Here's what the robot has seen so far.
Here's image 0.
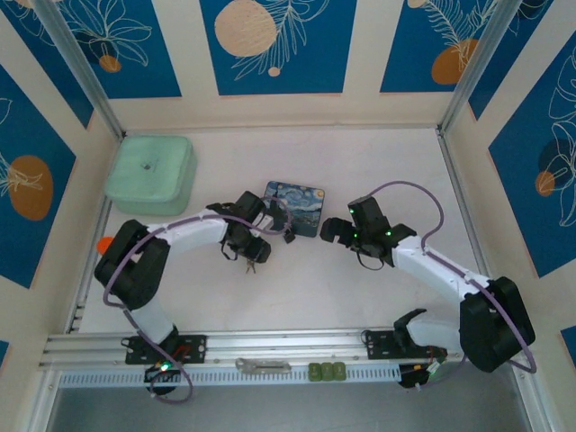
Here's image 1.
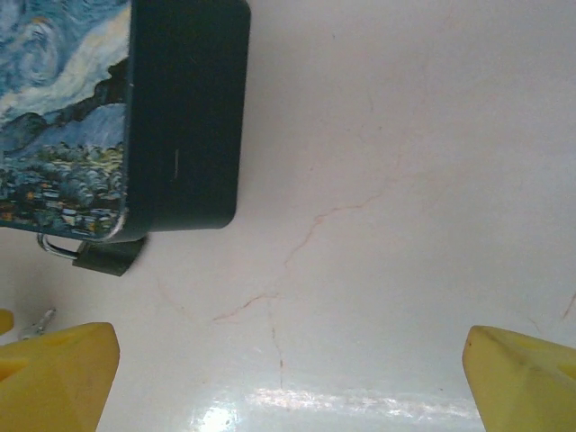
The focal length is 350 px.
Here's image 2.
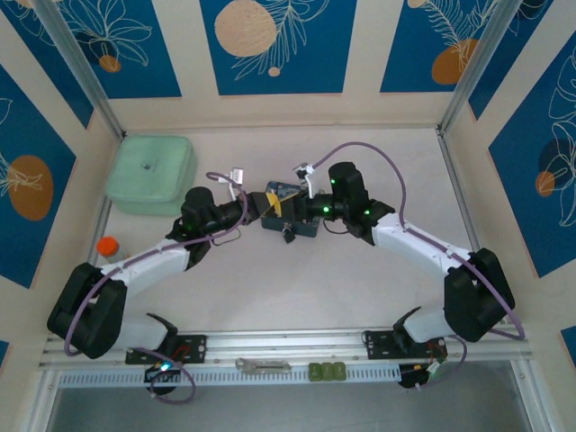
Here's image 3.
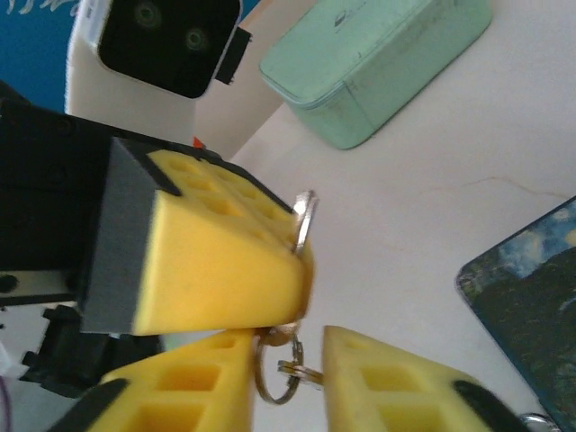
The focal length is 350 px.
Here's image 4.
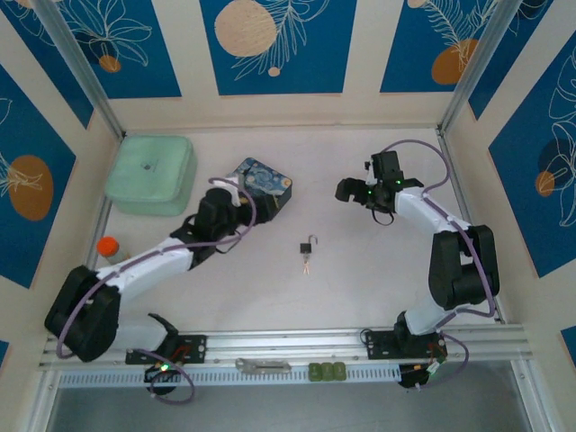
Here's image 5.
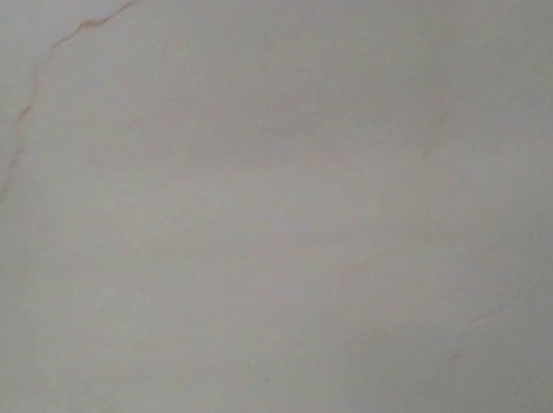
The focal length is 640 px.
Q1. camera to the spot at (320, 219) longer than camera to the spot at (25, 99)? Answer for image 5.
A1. No.

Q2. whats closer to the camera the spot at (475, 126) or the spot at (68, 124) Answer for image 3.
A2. Going with the spot at (68, 124).

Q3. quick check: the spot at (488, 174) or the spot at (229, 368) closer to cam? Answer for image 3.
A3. The closer one is the spot at (229, 368).

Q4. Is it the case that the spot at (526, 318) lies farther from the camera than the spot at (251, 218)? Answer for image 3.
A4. Yes.

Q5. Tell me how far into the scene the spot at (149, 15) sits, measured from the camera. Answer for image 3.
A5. Roughly 11.4 cm.

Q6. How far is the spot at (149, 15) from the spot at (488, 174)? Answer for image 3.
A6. Around 31.4 cm.

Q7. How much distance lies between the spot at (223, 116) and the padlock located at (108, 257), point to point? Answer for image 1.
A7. My estimate is 10.7 cm.

